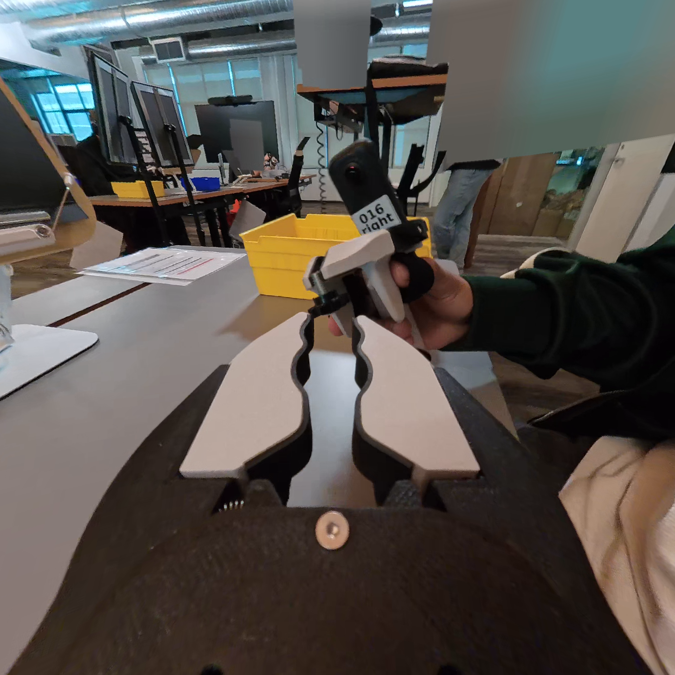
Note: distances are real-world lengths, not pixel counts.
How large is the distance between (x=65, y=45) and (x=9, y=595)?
320.82 inches

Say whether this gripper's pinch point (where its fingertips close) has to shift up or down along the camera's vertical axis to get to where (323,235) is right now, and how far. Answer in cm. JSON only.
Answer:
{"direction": "up", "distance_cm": 20.7}

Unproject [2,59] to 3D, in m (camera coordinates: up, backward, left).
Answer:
(4.461, -4.546, 5.376)

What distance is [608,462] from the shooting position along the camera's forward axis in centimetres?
25.5

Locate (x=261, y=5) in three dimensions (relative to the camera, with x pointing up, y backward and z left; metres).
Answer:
(4.453, -3.798, 1.025)

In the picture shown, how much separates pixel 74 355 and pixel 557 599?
1.496 feet

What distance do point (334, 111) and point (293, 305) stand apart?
1.745 m

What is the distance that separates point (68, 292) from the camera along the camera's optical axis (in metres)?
0.512

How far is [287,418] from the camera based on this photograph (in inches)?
2.97

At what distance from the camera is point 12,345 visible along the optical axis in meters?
0.355

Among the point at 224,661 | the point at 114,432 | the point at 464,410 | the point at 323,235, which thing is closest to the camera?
the point at 224,661

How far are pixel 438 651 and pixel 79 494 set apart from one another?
0.854ft

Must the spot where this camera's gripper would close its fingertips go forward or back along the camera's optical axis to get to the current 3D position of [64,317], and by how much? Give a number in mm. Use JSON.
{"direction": "forward", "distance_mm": 283}

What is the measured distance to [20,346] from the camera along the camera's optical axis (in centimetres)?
35.3

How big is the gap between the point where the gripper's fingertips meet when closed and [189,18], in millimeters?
6376

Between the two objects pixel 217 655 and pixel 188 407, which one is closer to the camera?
pixel 217 655

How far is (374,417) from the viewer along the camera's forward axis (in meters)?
0.076

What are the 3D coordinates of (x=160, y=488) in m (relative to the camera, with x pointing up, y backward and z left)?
(-0.032, -0.060, 0.038)

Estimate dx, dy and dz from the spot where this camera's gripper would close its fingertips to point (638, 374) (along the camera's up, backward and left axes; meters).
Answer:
(-0.043, -0.110, -0.272)

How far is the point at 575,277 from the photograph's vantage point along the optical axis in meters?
0.253

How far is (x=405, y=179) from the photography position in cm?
185.2

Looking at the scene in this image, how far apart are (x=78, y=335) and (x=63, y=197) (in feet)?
0.560

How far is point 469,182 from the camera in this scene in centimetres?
176.8

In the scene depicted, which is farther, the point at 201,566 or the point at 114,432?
the point at 114,432

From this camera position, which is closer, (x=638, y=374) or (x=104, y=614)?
(x=104, y=614)

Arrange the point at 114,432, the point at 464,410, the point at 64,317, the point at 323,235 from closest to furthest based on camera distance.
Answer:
1. the point at 464,410
2. the point at 114,432
3. the point at 64,317
4. the point at 323,235

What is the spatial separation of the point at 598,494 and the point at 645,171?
3508 mm
